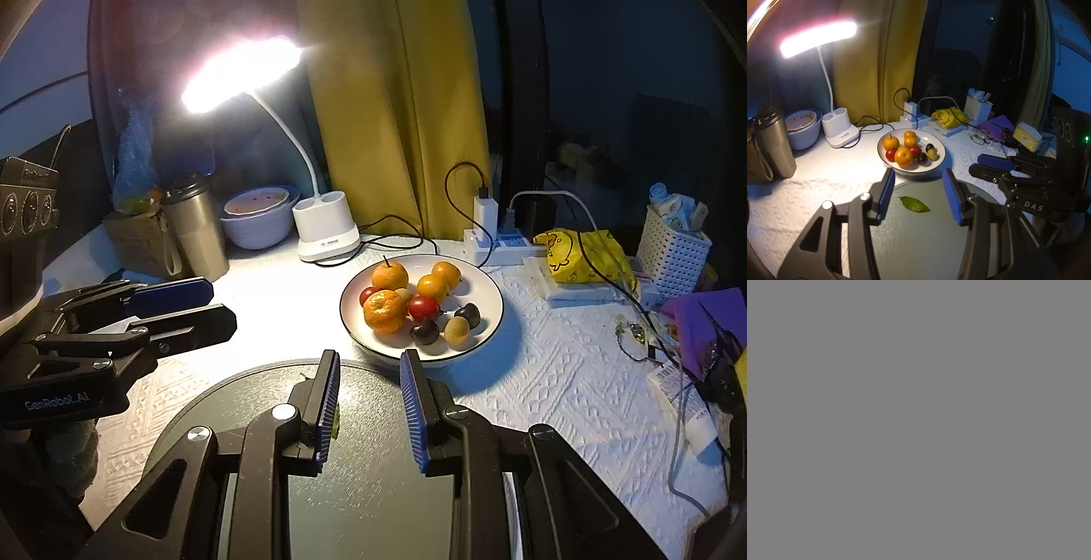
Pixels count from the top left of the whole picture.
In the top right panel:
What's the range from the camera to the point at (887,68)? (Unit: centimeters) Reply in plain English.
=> It's 35.7 cm away.
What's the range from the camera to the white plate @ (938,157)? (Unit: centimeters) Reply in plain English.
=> It's 34.5 cm away.
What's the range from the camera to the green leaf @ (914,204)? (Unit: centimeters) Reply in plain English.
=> It's 23.1 cm away.
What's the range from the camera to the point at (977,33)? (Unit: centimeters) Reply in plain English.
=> It's 52.1 cm away.
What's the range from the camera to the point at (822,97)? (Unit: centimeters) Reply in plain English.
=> It's 29.0 cm away.
